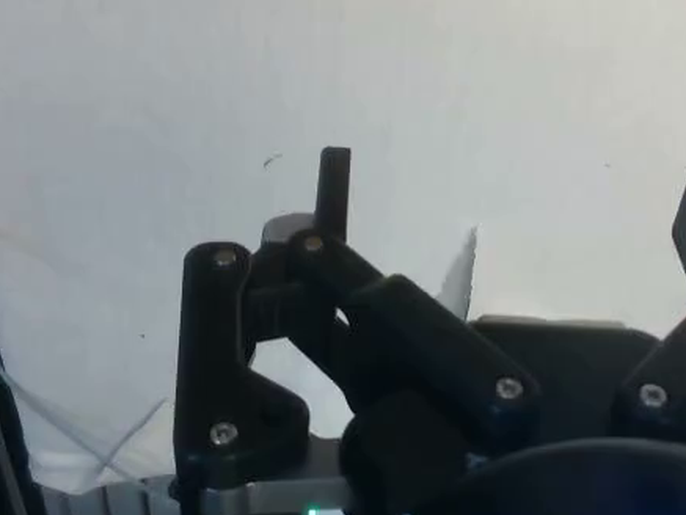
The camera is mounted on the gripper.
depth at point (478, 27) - 0.58 m
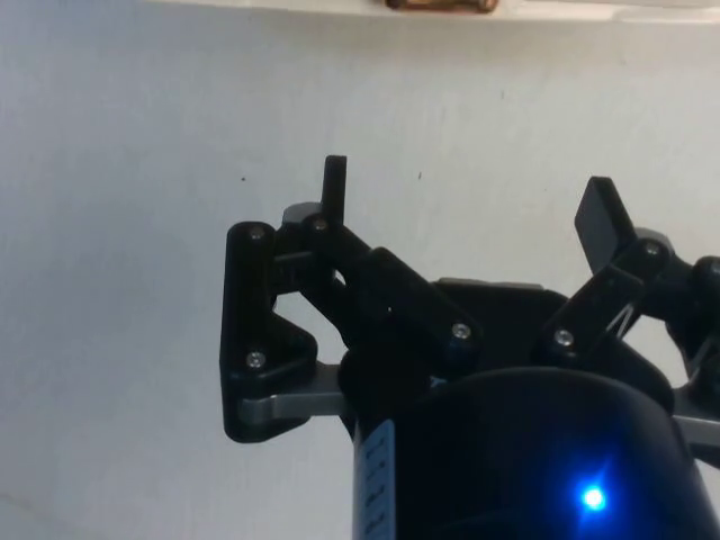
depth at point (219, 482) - 0.58 m
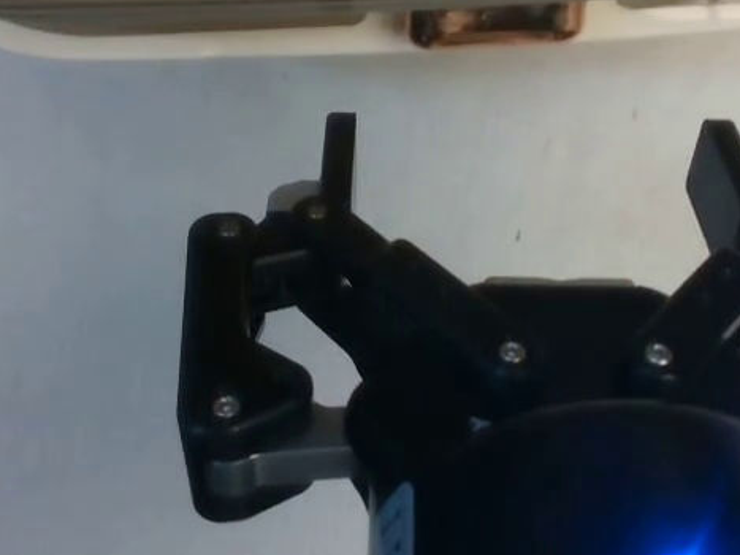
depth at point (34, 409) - 0.49 m
